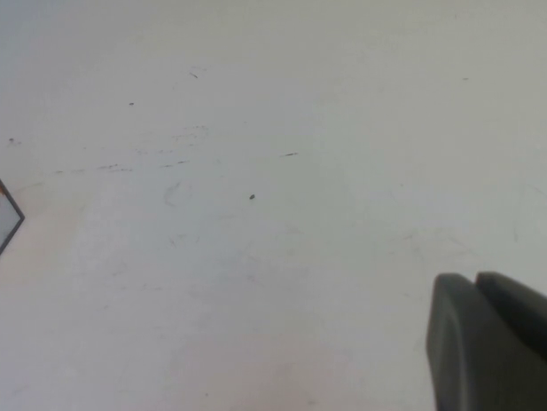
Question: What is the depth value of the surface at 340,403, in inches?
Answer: 9.3 in.

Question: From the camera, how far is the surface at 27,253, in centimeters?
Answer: 33.8 cm.

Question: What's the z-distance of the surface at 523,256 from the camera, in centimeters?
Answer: 27.9 cm.

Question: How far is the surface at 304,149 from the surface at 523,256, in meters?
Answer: 0.153 m.

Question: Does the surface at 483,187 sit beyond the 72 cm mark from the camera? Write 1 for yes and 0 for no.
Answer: 0

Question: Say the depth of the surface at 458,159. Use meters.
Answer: 0.342 m.

